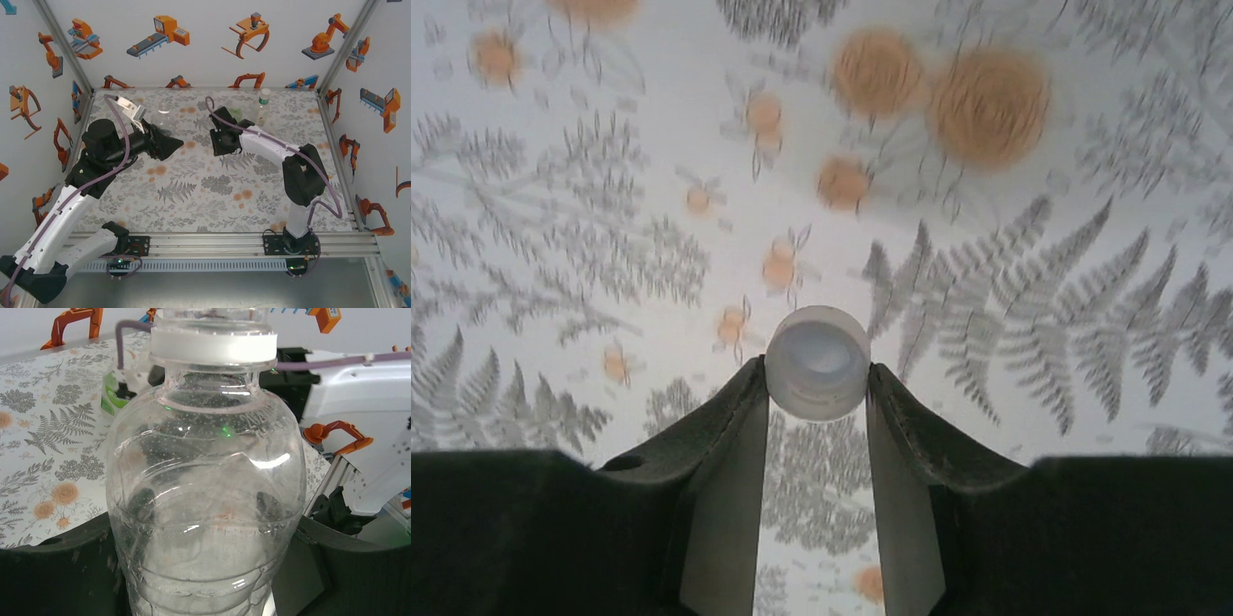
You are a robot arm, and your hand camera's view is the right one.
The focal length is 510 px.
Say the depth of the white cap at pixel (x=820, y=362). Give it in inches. 5.7 in
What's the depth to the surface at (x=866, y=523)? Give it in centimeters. 25.5 cm
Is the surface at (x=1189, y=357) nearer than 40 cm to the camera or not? yes
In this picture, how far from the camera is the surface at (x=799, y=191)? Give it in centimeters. 19.4 cm
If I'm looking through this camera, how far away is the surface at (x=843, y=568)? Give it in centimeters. 26.9 cm
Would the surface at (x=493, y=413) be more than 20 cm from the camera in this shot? yes
